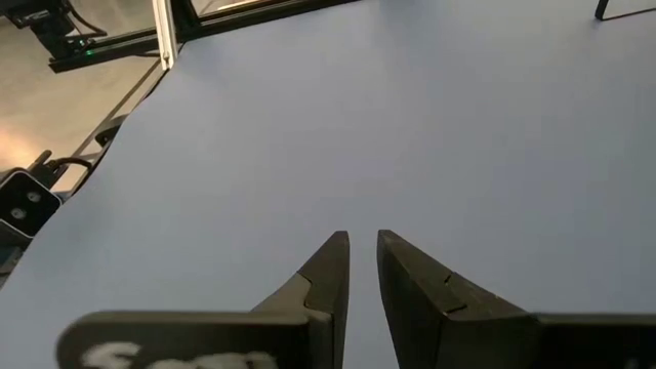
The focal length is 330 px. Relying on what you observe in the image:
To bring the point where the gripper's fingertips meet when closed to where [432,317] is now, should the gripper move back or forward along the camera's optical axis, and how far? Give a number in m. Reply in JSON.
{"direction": "back", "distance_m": 0.047}

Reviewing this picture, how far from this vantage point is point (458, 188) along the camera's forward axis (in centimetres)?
22.7

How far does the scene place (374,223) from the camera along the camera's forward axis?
0.723 feet

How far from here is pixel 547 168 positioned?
0.220 meters

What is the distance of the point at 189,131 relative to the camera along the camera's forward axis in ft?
1.190

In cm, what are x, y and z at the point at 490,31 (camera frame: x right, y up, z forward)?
(18.3, 17.7, 37.7)

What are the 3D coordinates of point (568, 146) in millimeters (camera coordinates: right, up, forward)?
(167, 28, 231)

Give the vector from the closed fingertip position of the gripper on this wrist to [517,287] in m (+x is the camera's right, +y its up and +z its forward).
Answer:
(0.086, -0.034, 0.062)

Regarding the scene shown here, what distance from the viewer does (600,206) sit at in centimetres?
19.2

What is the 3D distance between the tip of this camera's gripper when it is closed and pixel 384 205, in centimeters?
12.4

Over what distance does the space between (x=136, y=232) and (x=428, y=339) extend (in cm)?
26.6

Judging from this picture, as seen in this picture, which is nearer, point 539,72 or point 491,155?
point 491,155

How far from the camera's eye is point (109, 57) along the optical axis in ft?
1.817

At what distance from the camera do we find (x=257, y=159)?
30.1 centimetres

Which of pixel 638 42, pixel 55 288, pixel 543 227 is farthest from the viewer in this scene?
pixel 638 42

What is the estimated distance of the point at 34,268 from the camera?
0.257 m

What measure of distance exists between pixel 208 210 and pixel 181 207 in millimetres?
27

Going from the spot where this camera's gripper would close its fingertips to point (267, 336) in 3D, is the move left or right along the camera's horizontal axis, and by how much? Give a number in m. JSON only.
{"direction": "left", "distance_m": 0.017}

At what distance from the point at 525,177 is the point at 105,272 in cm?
30.4

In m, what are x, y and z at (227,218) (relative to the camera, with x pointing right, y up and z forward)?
(-0.080, -0.025, 0.256)

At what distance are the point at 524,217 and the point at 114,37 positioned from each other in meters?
0.687

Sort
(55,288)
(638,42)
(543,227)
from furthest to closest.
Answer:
(638,42) → (55,288) → (543,227)

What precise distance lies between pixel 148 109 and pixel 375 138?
0.311m

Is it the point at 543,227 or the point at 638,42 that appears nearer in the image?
the point at 543,227

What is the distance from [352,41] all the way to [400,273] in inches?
16.62

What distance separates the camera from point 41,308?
0.753ft
